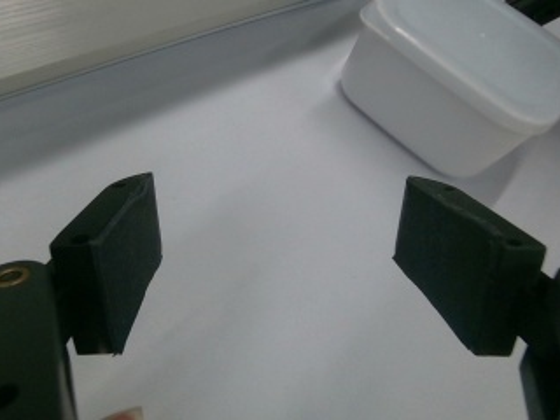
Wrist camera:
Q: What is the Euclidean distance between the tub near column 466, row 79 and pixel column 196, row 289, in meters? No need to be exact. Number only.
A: 0.18
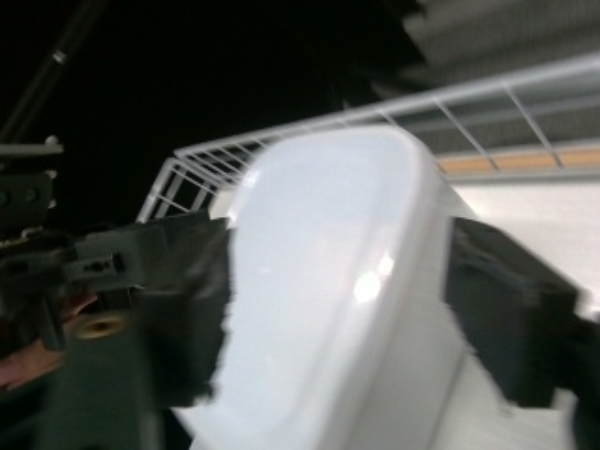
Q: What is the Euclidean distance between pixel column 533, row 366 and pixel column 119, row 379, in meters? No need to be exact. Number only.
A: 0.06
